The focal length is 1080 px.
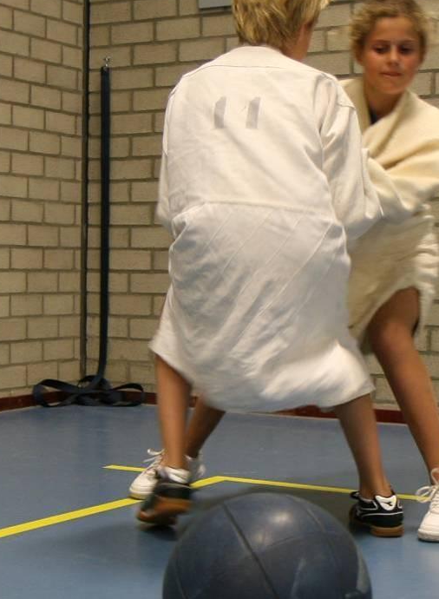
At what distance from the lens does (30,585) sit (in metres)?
2.28

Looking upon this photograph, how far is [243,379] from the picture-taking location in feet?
8.09

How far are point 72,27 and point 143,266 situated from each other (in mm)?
1358

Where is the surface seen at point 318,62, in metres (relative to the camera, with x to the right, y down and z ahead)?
(0.49, -1.17, 5.40)

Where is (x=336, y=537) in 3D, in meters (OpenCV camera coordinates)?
(0.18, 0.36, 1.61)

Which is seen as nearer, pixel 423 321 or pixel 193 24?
pixel 423 321

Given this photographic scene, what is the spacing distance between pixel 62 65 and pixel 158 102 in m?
0.56

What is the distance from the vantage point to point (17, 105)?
5.56 metres

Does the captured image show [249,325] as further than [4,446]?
No

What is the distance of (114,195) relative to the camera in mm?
5977

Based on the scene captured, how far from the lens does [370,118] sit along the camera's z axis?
2994 millimetres

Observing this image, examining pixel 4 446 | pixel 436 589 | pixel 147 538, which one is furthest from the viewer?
pixel 4 446

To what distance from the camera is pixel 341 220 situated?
8.40 ft

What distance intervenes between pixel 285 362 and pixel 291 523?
2.98 ft

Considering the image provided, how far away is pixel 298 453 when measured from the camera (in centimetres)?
405

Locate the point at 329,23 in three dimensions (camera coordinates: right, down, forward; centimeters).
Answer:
(54, -135, 536)

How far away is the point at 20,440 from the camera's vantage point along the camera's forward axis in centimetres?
436

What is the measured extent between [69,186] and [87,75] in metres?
0.64

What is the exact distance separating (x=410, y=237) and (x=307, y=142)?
54cm

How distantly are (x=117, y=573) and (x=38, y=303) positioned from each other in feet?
11.3

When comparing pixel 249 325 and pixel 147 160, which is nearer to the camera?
pixel 249 325

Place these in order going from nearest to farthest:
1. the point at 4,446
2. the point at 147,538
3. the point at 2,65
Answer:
1. the point at 147,538
2. the point at 4,446
3. the point at 2,65

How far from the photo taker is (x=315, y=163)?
2516 millimetres
